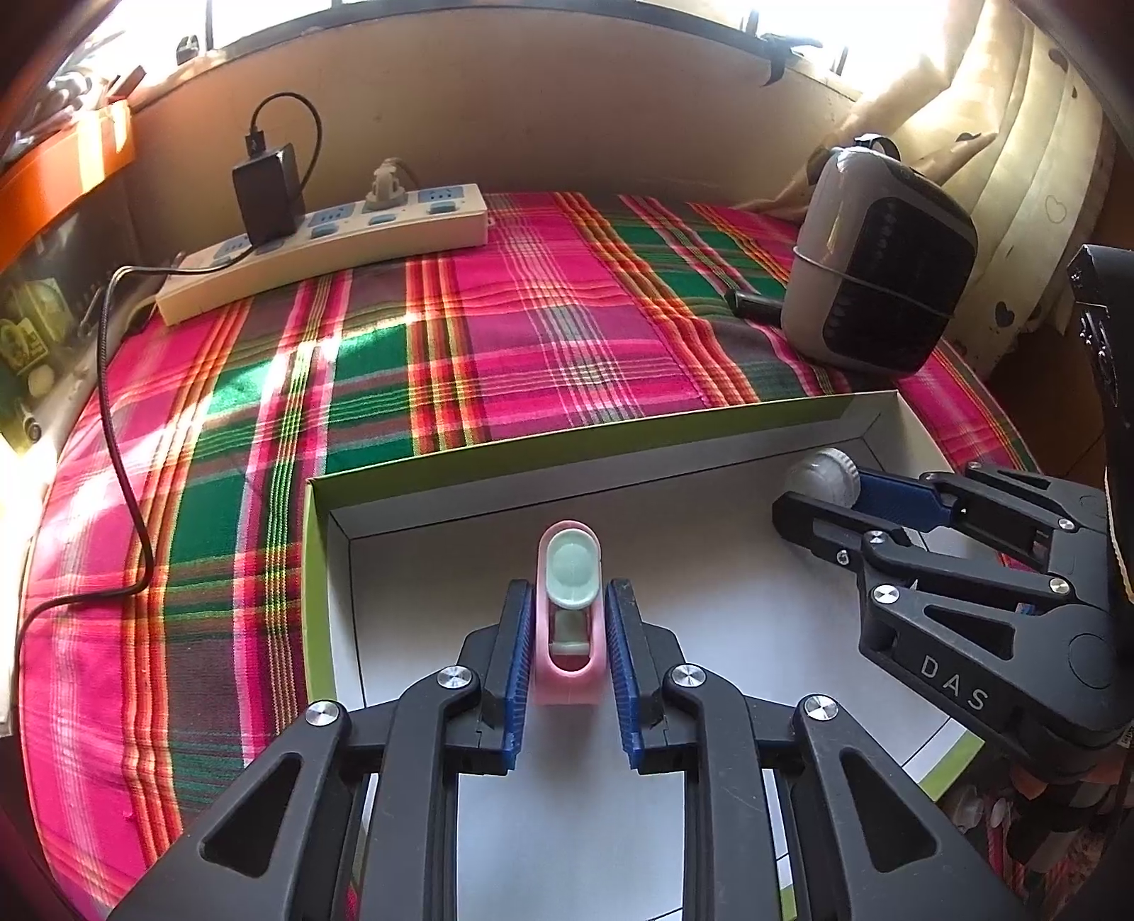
- So to get the white power strip to the pink clip, are we moving it closer to the camera or farther from the camera?
- Closer
- Is the pink clip over 4 cm wide? Write 1 for yes and 0 for no.
- 0
- In the wrist camera image, which vertical direction is the white power strip from the pink clip? Reply with down or up.
- Up
